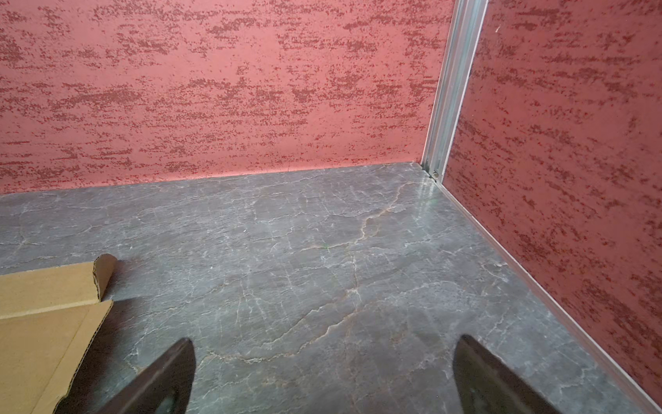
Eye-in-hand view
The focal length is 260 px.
Could you figure out which of the surface at 170,68 and the surface at 179,286 is farther away?
a) the surface at 170,68
b) the surface at 179,286
a) the surface at 170,68
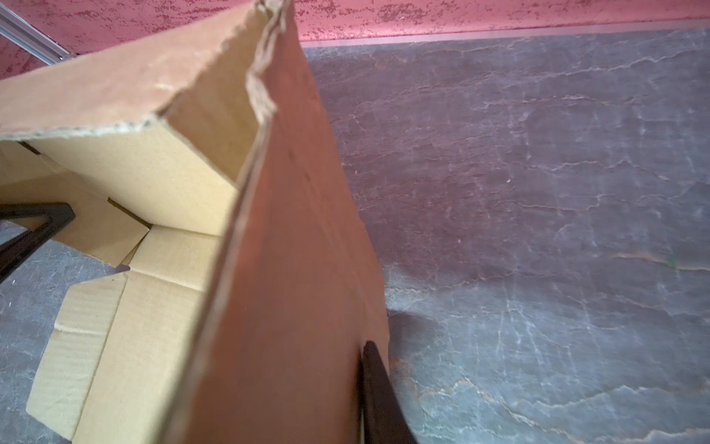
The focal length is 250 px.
Could you figure out which of the surface at 524,97 and the surface at 549,215 is farther away?
a) the surface at 524,97
b) the surface at 549,215
a) the surface at 524,97
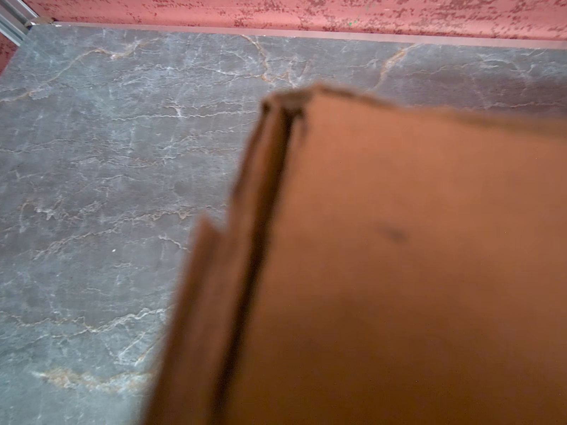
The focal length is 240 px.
Could you figure out which of the surface at 264,64 and the surface at 117,358 is farther away?
a) the surface at 117,358
b) the surface at 264,64
b) the surface at 264,64
